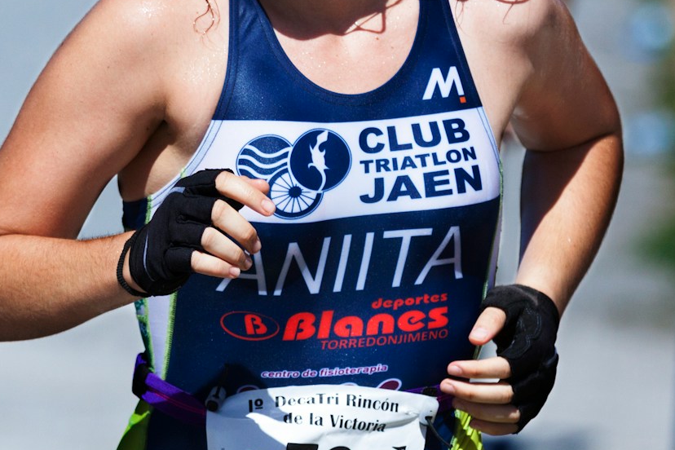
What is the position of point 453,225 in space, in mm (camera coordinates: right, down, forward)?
(140, 0, 5012)

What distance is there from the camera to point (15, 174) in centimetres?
487

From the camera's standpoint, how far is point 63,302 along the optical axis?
15.5ft

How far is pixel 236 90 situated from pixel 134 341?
33.9ft

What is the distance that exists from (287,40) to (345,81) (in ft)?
0.29

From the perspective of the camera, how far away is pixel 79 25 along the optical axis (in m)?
5.00

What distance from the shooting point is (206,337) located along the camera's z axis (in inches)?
197

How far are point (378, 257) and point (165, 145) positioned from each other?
291 mm

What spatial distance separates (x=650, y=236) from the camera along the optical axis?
1717 cm

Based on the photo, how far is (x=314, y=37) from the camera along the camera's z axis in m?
4.99

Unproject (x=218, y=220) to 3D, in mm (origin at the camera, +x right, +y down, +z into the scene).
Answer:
(-125, -5, 4370)

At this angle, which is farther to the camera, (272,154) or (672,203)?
(672,203)

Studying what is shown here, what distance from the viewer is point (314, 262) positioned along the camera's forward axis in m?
4.91

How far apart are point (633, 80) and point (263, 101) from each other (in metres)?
18.0

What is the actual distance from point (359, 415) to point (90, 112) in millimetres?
531

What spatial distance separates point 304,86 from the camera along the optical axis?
4.89 metres

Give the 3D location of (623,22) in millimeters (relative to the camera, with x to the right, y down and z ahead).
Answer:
(1790, -1270, 26062)

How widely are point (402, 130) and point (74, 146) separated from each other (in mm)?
397

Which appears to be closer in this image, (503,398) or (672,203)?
(503,398)

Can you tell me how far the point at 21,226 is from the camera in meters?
4.87
